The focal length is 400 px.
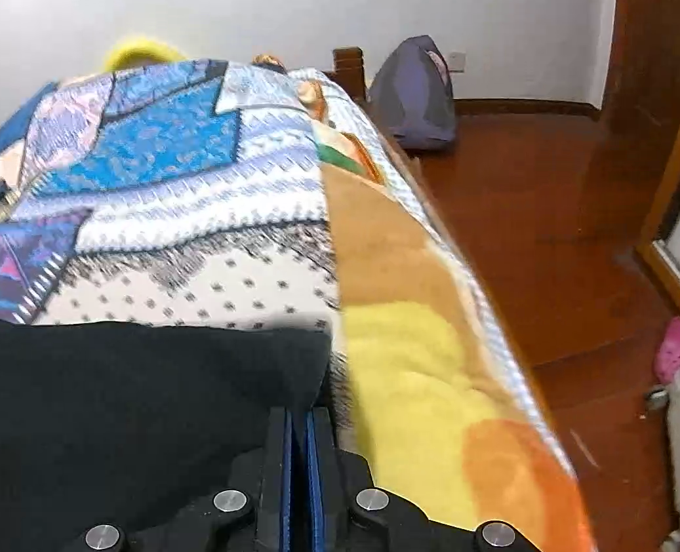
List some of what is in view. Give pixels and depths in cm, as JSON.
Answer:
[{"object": "pants", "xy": [41, 405], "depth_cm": 12.7}, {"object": "backpack", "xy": [412, 94], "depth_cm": 132.7}, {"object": "yellow-orange blanket", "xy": [423, 385], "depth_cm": 22.9}]

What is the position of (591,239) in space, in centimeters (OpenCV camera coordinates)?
(78.6, -13.3, 108.5)

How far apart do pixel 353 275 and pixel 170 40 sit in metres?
1.437

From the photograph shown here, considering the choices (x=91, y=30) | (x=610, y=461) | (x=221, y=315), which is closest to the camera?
(x=221, y=315)

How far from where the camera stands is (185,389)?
142 millimetres

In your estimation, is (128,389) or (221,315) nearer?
(128,389)

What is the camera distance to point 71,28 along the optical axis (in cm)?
105.4

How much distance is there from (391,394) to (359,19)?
5.085 ft

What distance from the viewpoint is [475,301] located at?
0.305m

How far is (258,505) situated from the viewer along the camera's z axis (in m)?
0.071

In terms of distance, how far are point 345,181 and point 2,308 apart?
322 mm

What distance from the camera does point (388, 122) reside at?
137.5cm

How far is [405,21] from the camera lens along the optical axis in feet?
4.526

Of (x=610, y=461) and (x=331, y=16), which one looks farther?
(x=331, y=16)

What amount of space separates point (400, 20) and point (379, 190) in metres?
1.373

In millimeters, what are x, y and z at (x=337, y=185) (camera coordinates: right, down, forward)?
(-1, -82, 362)

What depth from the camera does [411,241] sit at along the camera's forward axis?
333 millimetres

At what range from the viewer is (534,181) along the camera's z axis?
1294 mm
